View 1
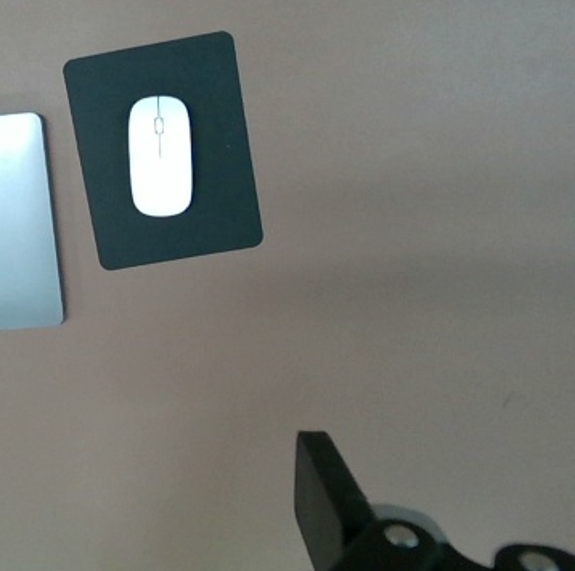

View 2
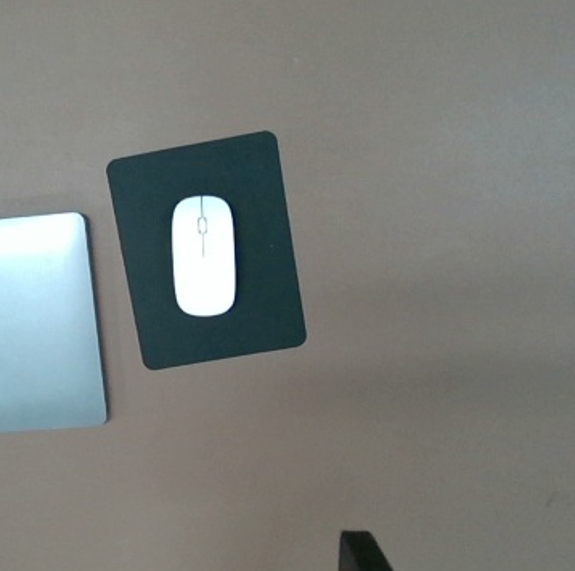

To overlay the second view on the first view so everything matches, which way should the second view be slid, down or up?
up

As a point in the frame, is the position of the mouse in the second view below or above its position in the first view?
below

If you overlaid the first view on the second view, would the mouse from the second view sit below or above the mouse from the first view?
below

